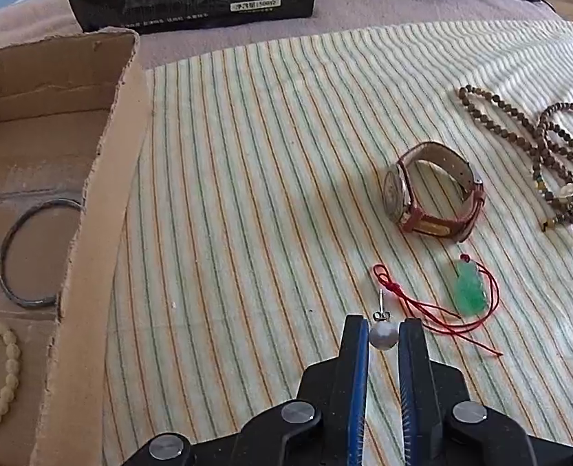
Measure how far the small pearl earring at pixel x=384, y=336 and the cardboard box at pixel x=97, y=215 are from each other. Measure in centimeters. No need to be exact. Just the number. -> 13
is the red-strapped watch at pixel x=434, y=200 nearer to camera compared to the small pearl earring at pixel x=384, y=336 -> no
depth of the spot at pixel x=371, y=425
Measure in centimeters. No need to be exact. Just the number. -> 17
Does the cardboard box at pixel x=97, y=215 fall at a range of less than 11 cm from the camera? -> no
